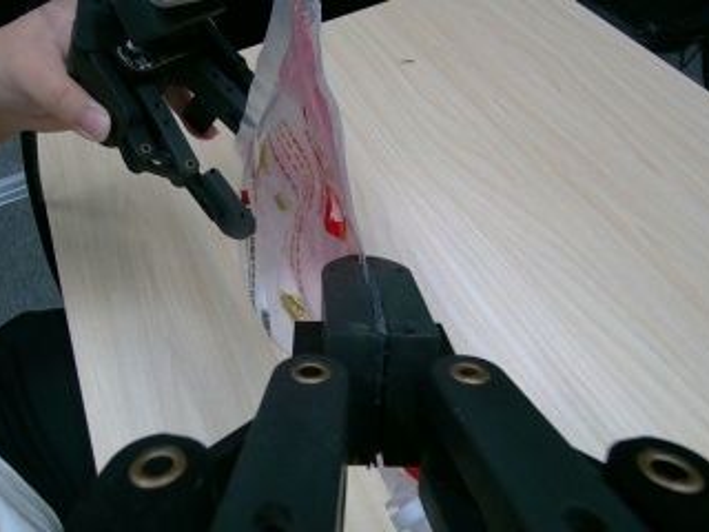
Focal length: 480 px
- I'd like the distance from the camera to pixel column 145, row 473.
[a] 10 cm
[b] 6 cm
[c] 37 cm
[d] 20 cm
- [b] 6 cm
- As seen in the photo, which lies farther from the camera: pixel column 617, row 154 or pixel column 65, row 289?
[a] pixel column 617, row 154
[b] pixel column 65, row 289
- [a] pixel column 617, row 154
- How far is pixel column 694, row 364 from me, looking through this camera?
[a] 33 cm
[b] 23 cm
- [a] 33 cm
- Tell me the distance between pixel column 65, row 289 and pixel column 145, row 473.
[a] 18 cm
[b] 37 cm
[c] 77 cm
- [b] 37 cm
